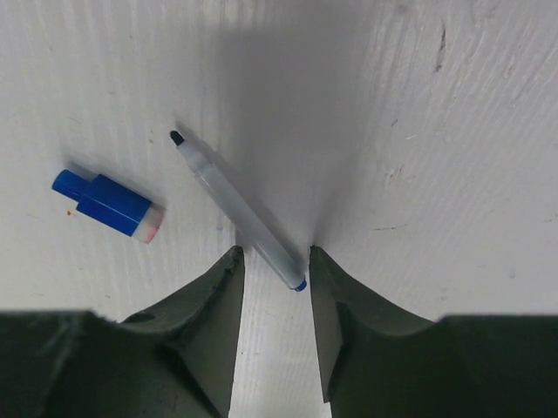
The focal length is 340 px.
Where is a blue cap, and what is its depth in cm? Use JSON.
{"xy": [68, 183], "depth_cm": 12.7}
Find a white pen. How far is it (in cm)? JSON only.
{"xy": [212, 178], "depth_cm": 13.1}
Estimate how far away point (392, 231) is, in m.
0.142
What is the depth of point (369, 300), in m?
0.086
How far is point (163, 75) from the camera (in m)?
0.108
